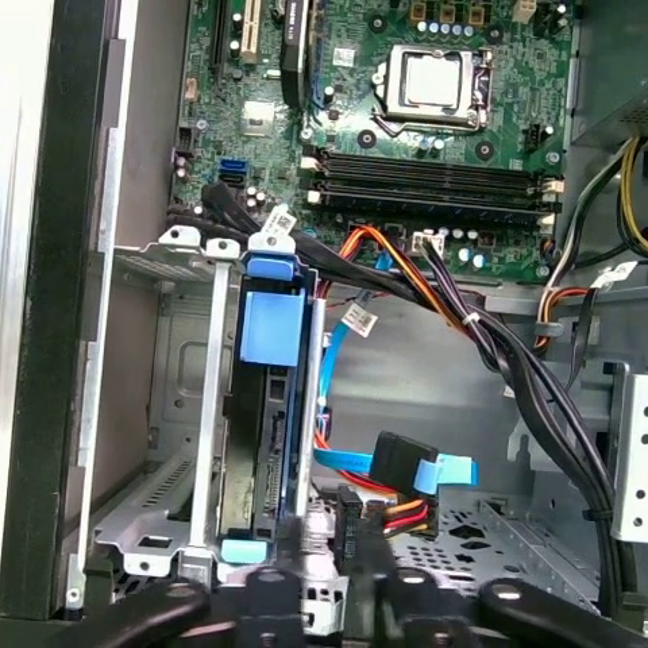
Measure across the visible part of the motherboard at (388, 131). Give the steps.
True size ≈ 24.5 cm
Opposite edges: (180, 118), (563, 143)
Size in the image = sqrt((563 - 180)^2 + (143 - 118)^2) = 384 px
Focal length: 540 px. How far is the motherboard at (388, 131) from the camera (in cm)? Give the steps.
Depth = focal length * true size / size in the image = 540 * 24.5 / 384 = 34.5 cm
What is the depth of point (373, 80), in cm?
33.7
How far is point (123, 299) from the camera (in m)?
0.274
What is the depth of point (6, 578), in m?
0.182
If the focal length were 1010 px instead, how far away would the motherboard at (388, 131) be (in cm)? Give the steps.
Depth = focal length * true size / size in the image = 1010 * 24.5 / 384 = 64.4 cm
